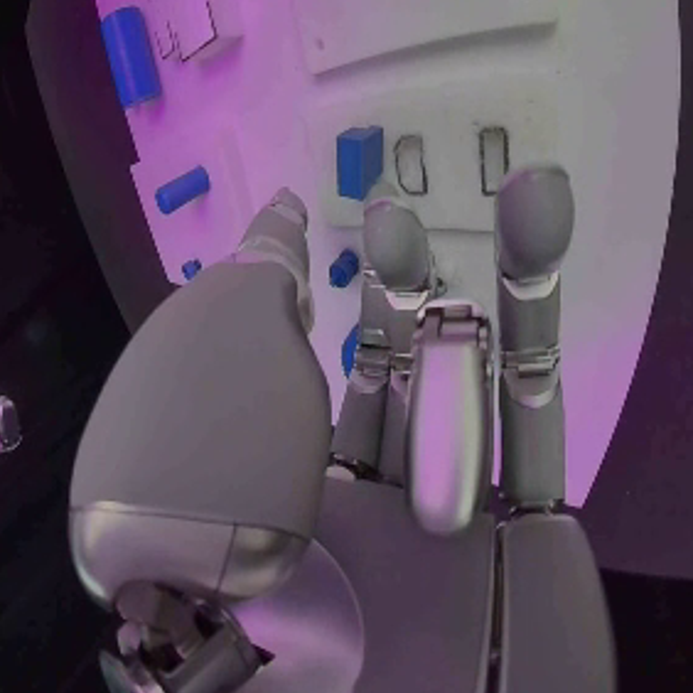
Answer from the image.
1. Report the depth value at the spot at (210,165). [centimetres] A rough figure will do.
~19 cm
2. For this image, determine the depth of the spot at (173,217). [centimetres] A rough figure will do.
~24 cm
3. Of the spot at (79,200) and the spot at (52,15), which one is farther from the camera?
the spot at (79,200)
